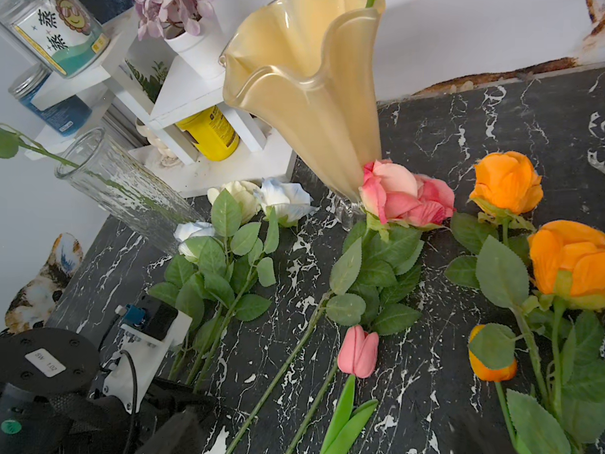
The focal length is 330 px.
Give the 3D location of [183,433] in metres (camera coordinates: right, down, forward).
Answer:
(-0.030, 0.049, 0.086)

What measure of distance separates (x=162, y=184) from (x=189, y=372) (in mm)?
250

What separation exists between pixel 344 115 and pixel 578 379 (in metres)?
0.275

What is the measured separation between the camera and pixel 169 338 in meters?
0.337

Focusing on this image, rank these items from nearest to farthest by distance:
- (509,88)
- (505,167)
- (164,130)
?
(505,167)
(509,88)
(164,130)

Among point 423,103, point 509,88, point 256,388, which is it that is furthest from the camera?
point 423,103

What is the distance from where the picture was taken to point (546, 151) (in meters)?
0.362

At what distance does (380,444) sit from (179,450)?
26.7 centimetres

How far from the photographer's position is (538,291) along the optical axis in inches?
10.71

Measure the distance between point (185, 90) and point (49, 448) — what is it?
0.399 meters

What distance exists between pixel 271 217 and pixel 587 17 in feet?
1.456

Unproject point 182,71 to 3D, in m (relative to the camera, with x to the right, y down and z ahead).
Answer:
(-0.177, -0.216, 0.522)

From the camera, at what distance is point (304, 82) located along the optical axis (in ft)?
0.782

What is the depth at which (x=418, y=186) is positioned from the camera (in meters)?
0.336

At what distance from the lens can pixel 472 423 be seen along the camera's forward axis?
80 mm

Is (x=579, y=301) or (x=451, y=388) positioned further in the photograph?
(x=451, y=388)

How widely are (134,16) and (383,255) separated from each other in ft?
1.607

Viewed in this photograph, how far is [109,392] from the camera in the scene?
1.003 ft

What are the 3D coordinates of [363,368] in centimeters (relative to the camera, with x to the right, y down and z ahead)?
(5.8, 12.6, 30.7)

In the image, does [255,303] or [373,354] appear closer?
[373,354]

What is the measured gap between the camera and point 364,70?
0.276 meters

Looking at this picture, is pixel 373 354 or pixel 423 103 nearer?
pixel 373 354

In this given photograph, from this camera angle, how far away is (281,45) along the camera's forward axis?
33.3cm
